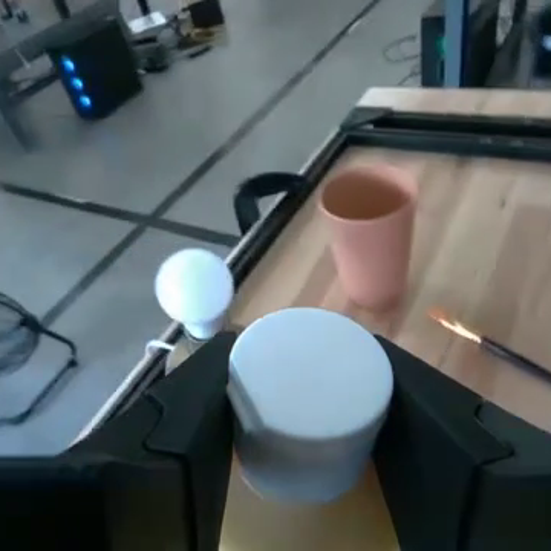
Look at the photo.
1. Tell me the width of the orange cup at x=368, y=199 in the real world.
6.9 cm or so.
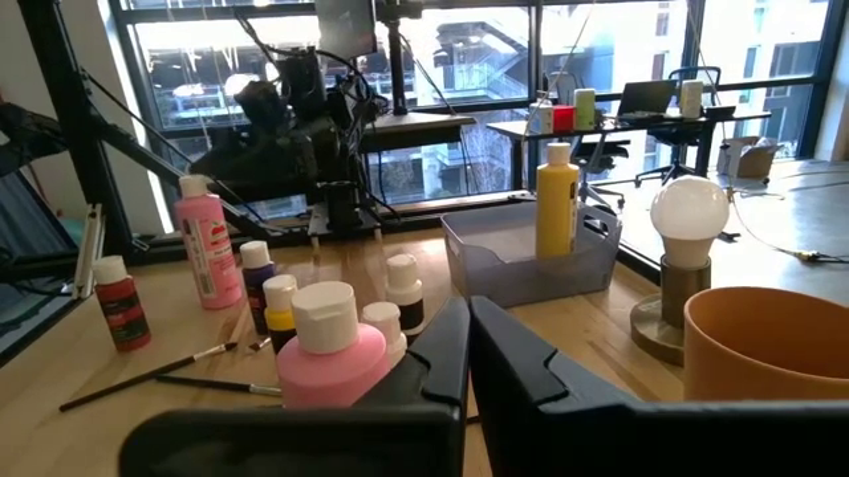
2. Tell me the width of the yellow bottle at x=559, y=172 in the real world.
4.5 cm or so.
